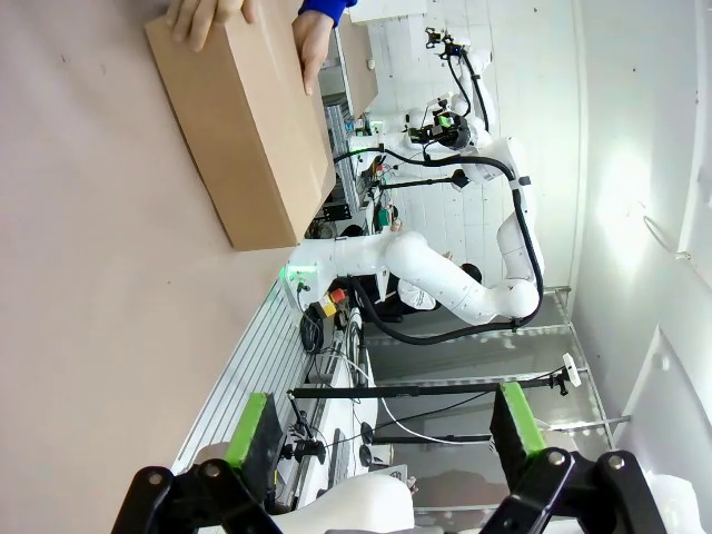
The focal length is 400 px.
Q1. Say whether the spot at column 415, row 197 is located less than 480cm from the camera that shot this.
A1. Yes.

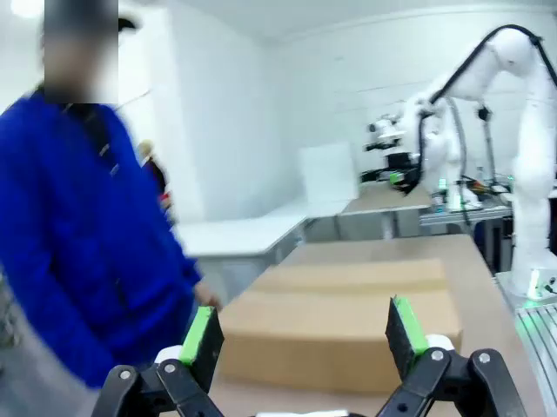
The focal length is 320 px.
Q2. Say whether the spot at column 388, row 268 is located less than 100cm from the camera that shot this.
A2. Yes.

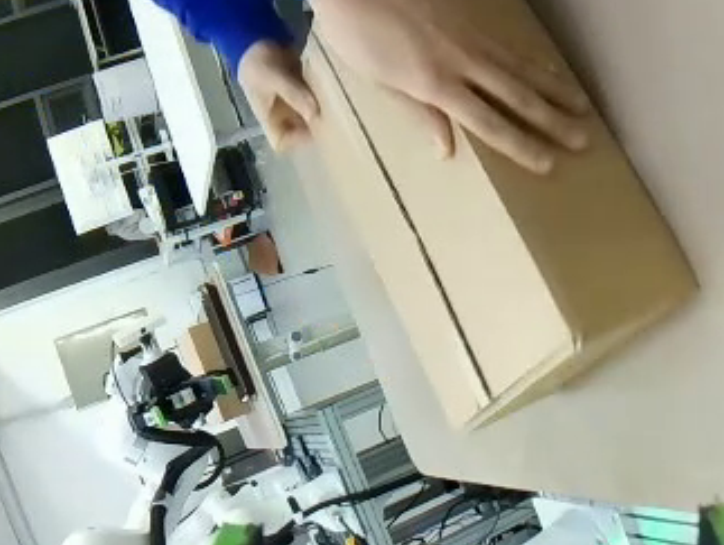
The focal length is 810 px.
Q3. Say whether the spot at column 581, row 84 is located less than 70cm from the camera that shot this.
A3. Yes.

